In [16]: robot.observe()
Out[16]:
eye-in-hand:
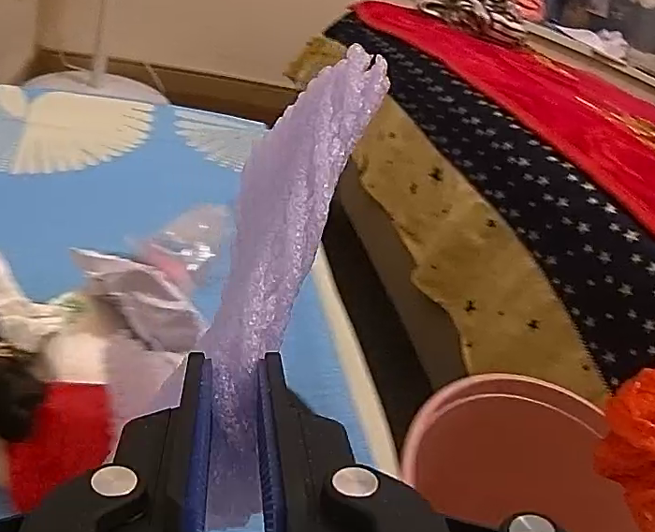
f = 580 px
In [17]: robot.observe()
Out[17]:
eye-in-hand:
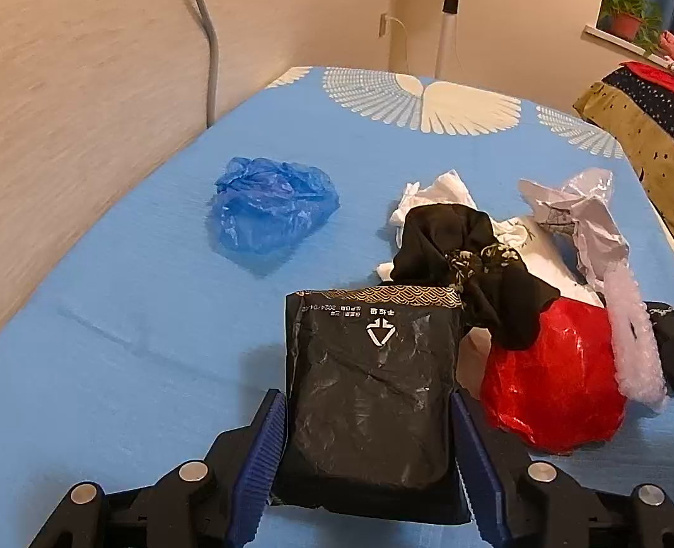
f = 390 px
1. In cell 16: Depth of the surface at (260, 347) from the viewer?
12.8 centimeters
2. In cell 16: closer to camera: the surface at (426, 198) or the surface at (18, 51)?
the surface at (426, 198)
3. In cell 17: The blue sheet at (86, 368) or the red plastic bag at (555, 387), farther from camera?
the blue sheet
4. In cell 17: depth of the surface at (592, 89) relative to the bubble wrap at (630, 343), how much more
78.8 centimeters
